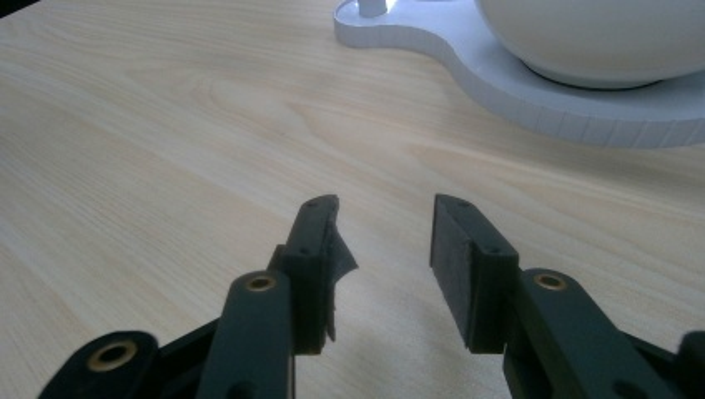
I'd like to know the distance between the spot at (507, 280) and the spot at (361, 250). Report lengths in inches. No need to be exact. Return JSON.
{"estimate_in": 3}

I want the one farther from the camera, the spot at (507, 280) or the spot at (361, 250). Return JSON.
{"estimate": "spot at (361, 250)"}

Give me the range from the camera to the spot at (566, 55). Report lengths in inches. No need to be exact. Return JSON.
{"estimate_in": 6}

